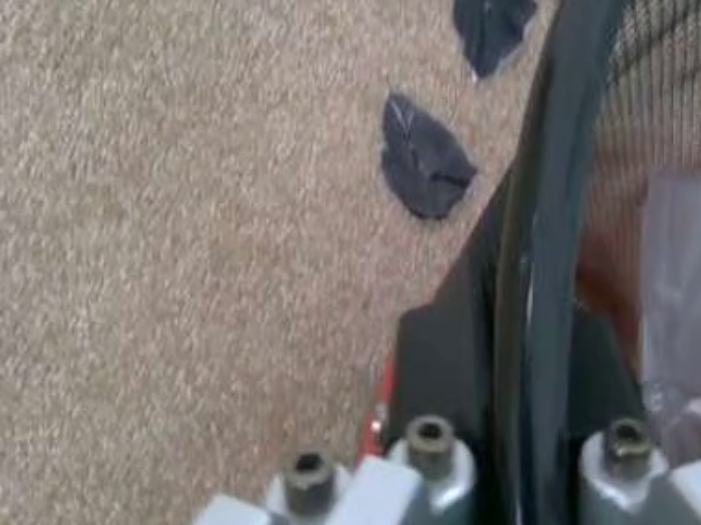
Input: The spot at pixel (187, 481): less than 530 millimeters from camera? True or false?
Output: True
Input: Say the depth of the spot at pixel (121, 100). Report lengths in mm. No need to be exact.
Output: 331 millimeters
Input: Relative to the camera, is the spot at pixel (10, 496) nearer than the spot at pixel (304, 146)? True or false?
Output: True
Input: Quick one: depth of the spot at pixel (139, 233), in mm? No need to be exact.
Output: 319 millimeters
Input: If you stretched a string from the spot at pixel (139, 233) straight to the spot at pixel (304, 146), how long would it be, in mm? No need to be exact.
Output: 92 millimeters
